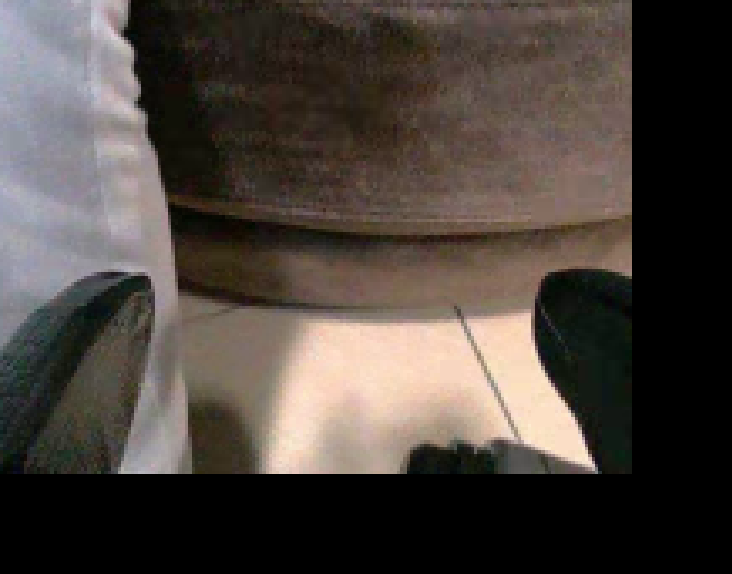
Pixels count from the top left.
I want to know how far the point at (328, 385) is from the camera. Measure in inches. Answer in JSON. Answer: {"answer_in": 17.3}
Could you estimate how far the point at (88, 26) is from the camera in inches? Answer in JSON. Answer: {"answer_in": 5.9}
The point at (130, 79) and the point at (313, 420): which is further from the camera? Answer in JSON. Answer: {"answer": "point at (313, 420)"}
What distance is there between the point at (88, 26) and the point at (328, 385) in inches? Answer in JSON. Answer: {"answer_in": 13.5}
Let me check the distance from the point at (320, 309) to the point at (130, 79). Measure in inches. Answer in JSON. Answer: {"answer_in": 12.9}
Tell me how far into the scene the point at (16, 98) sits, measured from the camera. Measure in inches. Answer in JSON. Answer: {"answer_in": 5.5}
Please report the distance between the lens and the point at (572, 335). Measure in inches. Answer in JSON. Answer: {"answer_in": 3.7}
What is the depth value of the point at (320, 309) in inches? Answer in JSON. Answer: {"answer_in": 18.4}
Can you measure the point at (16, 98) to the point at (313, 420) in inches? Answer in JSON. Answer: {"answer_in": 13.5}
